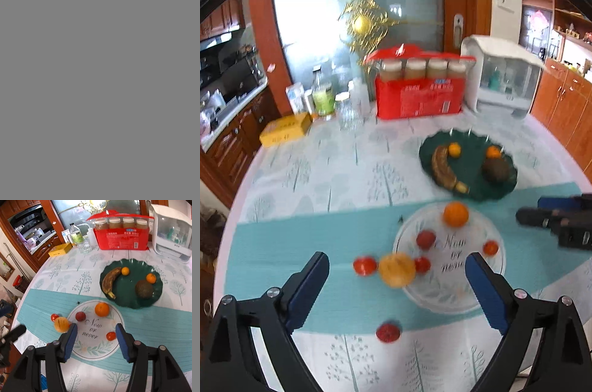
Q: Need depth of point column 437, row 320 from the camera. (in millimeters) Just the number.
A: 228
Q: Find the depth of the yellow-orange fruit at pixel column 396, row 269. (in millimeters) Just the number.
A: 234
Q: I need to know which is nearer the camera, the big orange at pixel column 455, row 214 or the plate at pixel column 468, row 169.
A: big orange
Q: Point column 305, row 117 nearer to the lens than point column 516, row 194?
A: nope
